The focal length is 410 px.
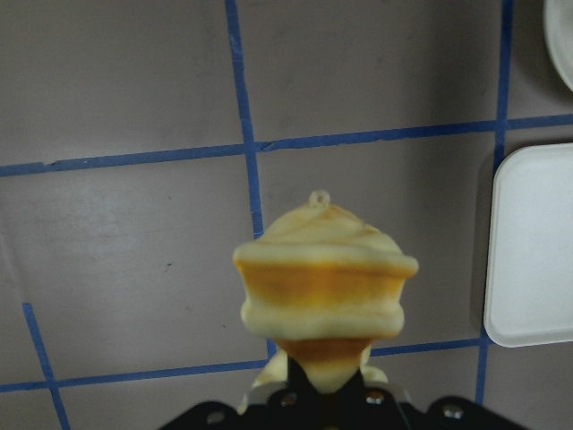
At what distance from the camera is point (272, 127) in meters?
0.38

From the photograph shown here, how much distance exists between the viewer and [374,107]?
0.38 metres

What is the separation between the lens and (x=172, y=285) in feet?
1.40

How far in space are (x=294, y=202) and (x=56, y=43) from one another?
249 millimetres

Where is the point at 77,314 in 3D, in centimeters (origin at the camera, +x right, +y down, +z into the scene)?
(-22.4, 10.7, 43.2)

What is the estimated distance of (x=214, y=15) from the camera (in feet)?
1.15

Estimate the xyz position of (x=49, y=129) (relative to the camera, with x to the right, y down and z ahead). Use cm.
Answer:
(-21.9, -7.5, 37.3)

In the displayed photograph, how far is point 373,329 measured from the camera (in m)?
0.12

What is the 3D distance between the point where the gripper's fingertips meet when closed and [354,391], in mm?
41

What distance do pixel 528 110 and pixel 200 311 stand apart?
0.38 metres

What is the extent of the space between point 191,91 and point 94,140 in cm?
10.0

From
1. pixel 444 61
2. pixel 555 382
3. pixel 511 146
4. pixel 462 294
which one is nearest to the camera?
pixel 444 61

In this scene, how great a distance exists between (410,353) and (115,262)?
1.093 ft

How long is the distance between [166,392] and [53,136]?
0.30m

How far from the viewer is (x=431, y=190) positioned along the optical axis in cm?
40.9

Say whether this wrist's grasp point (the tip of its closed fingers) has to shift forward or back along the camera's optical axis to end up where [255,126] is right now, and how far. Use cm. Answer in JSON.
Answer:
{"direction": "forward", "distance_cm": 22.2}

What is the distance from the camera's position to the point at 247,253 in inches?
4.66

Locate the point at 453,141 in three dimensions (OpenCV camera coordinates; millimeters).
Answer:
(154, -67, 395)

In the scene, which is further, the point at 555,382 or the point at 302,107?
the point at 555,382

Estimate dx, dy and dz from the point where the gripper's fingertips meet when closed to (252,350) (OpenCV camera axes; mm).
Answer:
(-55, 93, 296)

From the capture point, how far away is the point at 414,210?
0.41m

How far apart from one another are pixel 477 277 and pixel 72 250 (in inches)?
16.47

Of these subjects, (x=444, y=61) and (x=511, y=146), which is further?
(x=511, y=146)

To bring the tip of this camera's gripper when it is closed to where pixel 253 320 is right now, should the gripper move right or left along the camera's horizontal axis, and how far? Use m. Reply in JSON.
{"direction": "left", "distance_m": 0.022}

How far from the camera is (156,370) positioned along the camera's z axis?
458mm

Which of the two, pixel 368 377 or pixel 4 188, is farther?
pixel 4 188

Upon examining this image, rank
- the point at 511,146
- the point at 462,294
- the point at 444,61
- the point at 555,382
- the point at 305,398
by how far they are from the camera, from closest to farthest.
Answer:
the point at 305,398
the point at 444,61
the point at 511,146
the point at 462,294
the point at 555,382
